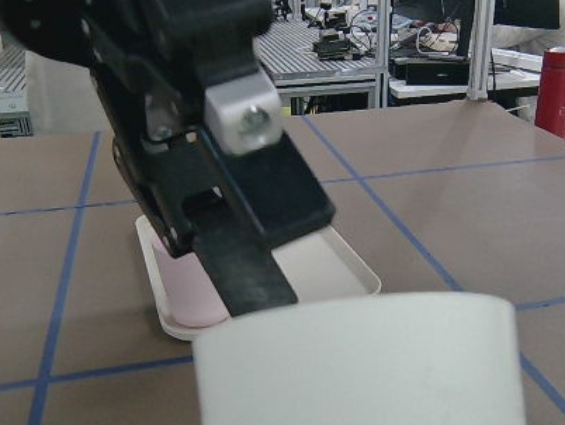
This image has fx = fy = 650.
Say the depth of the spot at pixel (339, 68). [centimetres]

199.7 centimetres

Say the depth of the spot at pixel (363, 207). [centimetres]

86.6 centimetres

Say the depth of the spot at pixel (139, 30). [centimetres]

21.3 centimetres

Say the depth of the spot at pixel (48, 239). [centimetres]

81.3 centimetres

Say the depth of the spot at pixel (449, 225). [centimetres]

80.0 centimetres

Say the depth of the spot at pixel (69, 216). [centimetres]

88.2 centimetres

